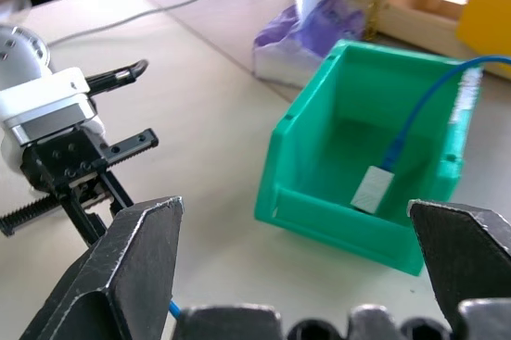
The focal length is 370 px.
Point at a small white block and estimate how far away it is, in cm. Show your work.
Pixel: (374, 185)
Edges: (361, 183), (383, 195)
Size in pixels = √((383 − 361)² + (195 − 183)²) = 25 px
Actual size ≈ 1.9 cm
Depth = focal length × actual size ÷ size in pixels = 370 × 1.9 ÷ 25 = 28.1 cm
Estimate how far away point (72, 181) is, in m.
0.226
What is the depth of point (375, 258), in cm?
23.8
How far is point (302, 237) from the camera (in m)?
0.274
